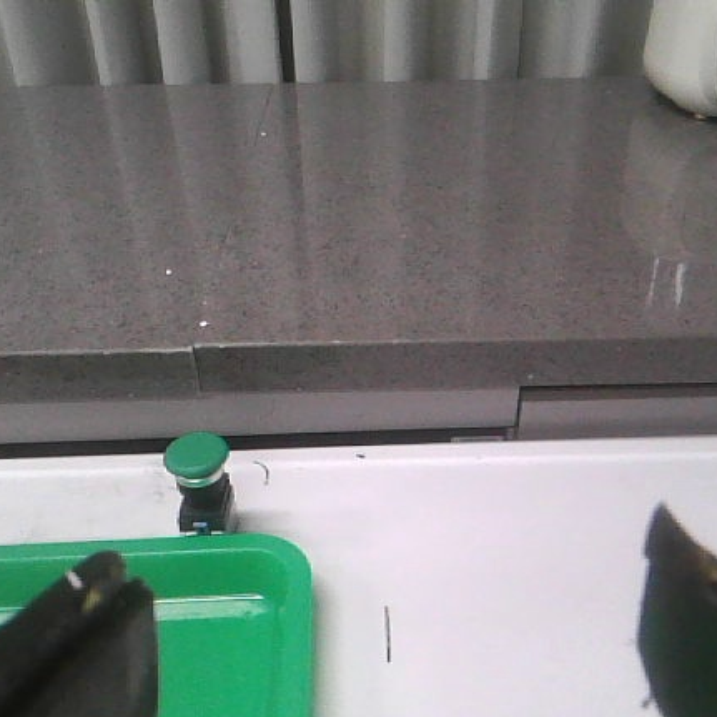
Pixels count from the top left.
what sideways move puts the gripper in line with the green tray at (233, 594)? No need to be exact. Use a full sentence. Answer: The lateral move that lines the hand up with the green tray at (233, 594) is 9 cm left.
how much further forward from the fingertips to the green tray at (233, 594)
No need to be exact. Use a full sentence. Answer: The approach depth from the fingertips to the green tray at (233, 594) is about 32 cm.
